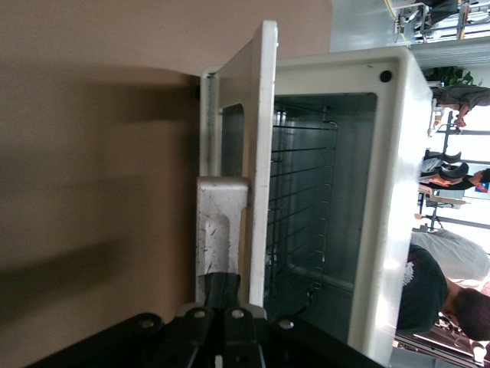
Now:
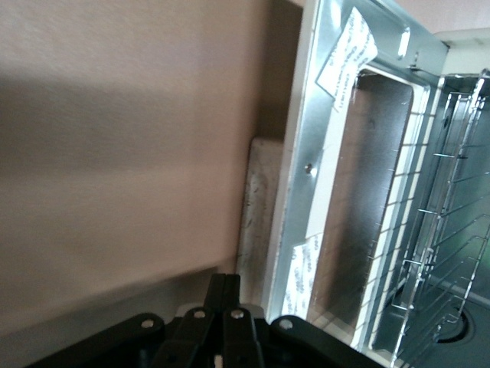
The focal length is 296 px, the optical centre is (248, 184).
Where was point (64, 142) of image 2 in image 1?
out of view
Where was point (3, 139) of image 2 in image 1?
out of view
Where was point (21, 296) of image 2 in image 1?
out of view
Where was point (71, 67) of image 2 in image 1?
out of view
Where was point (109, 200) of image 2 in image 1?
out of view
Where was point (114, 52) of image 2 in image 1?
out of view
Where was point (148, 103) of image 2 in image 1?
out of view
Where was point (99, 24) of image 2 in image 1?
out of view
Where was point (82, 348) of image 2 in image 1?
on the gripper
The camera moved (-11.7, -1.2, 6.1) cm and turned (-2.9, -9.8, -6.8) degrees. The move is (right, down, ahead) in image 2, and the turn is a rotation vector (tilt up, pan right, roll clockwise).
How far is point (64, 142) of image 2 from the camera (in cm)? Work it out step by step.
In image 1: out of view, so can't triangulate
Depth by eye ≈ 9.6 cm
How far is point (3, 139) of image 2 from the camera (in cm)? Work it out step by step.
In image 1: out of view, so can't triangulate
Depth by eye ≈ 8.5 cm
